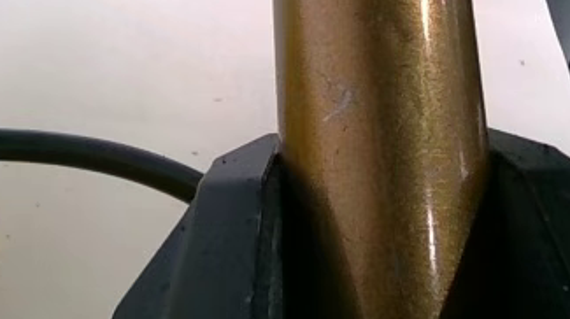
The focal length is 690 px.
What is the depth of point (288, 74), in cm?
8.6
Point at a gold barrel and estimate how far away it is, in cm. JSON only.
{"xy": [383, 120], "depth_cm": 7.7}
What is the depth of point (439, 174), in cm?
7.5
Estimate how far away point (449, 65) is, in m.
0.081
